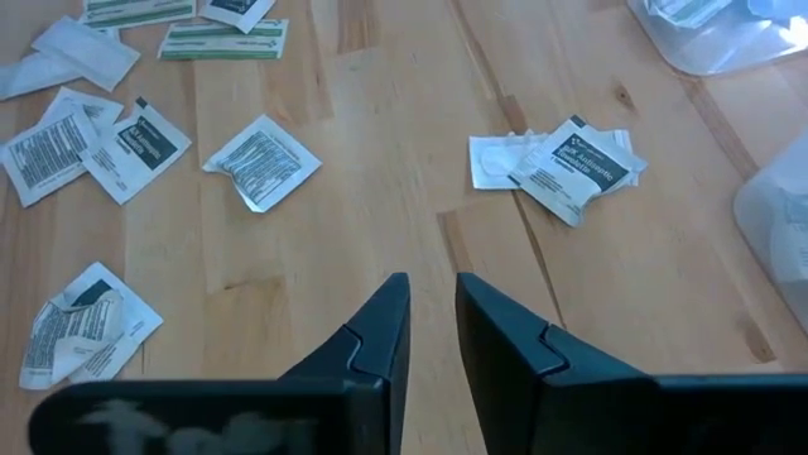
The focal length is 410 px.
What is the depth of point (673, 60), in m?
0.247
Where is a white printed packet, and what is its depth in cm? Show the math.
Location: (265, 159)
Opposite edges: (237, 189), (291, 136)
Size in the image = √((291 - 237)² + (189 - 136)²) = 76 px
Physical size ≈ 4.5 cm
Distance = focal length · physical size / size in the image = 410 · 4.5 / 76 = 24.3 cm
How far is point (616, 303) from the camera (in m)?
0.200
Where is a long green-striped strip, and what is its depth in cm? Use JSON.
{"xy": [203, 54], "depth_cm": 28.1}
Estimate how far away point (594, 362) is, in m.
0.062
